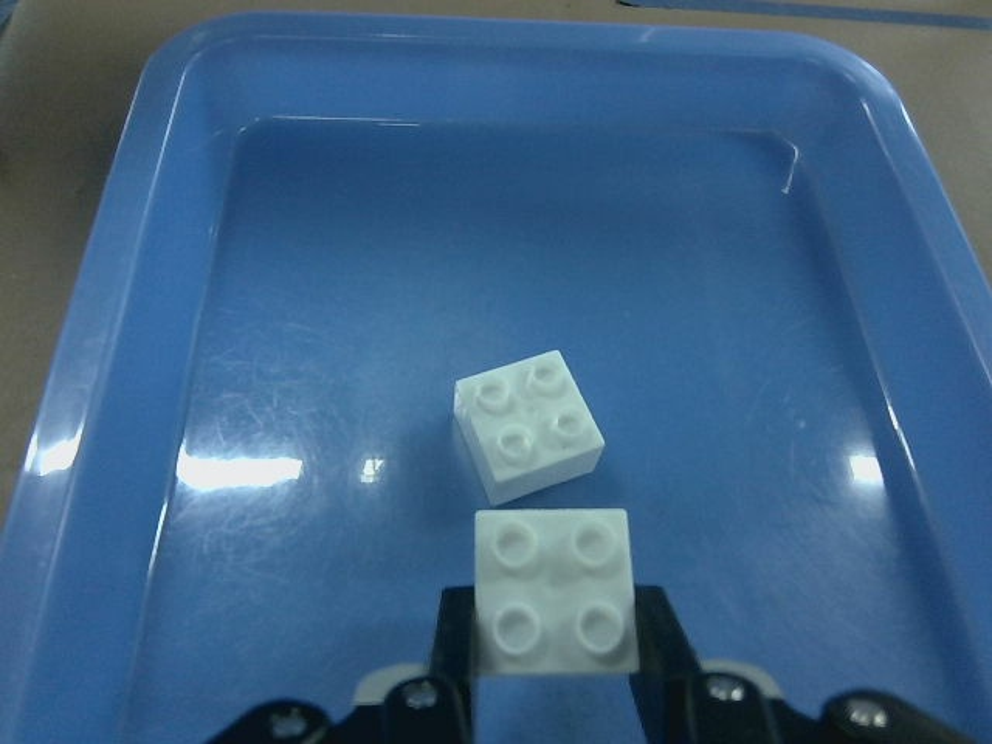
> How far does the camera sit from the block @ (532, 434)?
7.6 inches
> What gripper opening do I need for the block @ (532, 434)?
1.3 inches
